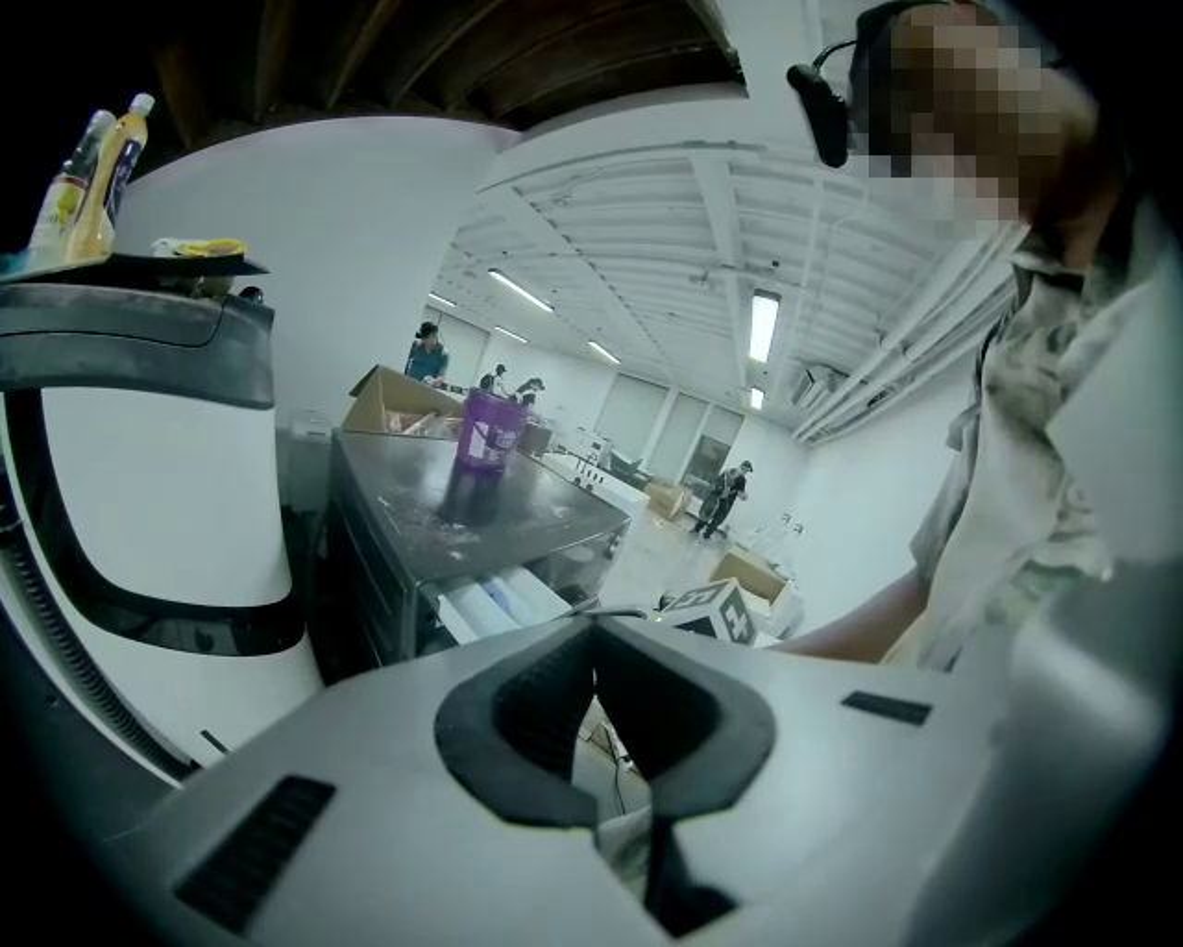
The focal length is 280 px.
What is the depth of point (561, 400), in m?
4.891
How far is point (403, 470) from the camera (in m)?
0.479
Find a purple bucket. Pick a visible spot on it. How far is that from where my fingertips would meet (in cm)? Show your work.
Where the fingertips would meet: at (608, 604), depth: about 11.0 cm
Purple bucket: at (494, 422), depth: about 62.5 cm
Forward = object depth - fingertip depth = 62.5 - 11.0 = 51.5 cm
Right of the fingertips: about -23.0 cm
Down from the fingertips: about -17.9 cm
Total distance = sqrt(forward^2 + right^2 + down^2) = sqrt(51.5^2 + (-23.0)^2 + (-17.9)^2) = 59.2 cm
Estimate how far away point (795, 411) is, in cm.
394.7
